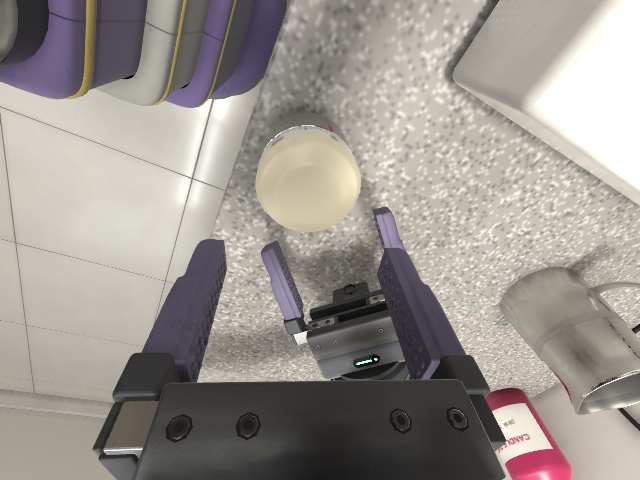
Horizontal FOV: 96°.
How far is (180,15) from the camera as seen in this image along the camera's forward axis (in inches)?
13.32

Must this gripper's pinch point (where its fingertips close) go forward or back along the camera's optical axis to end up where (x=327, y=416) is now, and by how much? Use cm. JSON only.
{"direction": "back", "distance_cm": 7.0}

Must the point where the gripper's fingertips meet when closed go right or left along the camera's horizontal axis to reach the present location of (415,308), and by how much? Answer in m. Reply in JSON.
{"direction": "right", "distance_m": 0.040}

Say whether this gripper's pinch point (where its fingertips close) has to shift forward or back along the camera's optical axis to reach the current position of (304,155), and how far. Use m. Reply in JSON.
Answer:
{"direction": "forward", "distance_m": 0.021}

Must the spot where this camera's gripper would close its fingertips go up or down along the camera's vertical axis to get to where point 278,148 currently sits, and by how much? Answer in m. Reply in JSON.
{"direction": "up", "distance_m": 0.056}

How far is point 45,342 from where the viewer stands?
1.647 metres

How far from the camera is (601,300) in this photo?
0.273 m

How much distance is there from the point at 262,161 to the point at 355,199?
57 mm

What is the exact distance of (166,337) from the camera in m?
0.081

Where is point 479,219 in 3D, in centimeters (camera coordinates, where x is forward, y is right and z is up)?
(26.0, 14.3, 1.8)

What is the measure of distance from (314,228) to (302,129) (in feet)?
0.190

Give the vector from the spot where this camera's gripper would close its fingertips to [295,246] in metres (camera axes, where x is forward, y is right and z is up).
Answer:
(0.133, -0.016, 0.002)

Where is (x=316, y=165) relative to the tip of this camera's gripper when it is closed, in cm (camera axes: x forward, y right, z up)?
(2.3, 0.4, 4.7)

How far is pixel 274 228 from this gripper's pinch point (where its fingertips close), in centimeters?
12.5

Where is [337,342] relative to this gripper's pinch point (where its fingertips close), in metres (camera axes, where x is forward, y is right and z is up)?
(0.068, 0.018, -0.062)

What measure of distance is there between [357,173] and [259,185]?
0.183ft

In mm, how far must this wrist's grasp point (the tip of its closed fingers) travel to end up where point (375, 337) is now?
98

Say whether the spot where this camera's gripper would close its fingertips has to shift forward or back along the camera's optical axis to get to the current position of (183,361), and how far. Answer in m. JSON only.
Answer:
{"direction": "back", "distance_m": 0.053}

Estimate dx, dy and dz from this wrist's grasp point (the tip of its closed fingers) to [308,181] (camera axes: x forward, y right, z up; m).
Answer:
(0.028, 0.000, 0.040)

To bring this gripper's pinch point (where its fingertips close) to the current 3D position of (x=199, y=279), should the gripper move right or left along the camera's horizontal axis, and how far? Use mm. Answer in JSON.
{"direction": "left", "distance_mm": 35}
